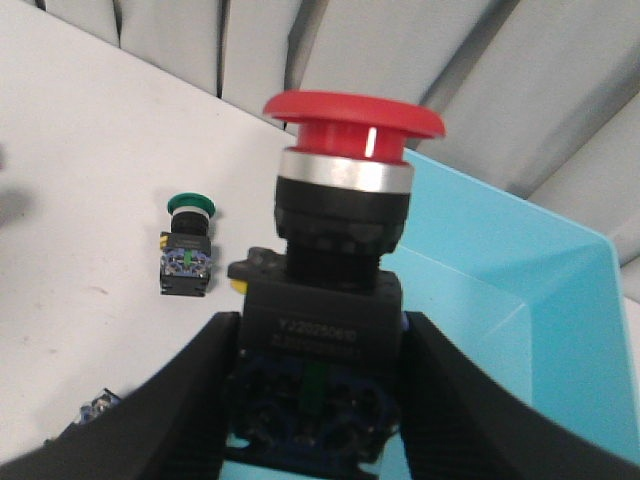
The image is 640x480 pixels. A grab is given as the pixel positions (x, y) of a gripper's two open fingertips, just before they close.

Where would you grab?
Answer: [[145, 246], [220, 254]]

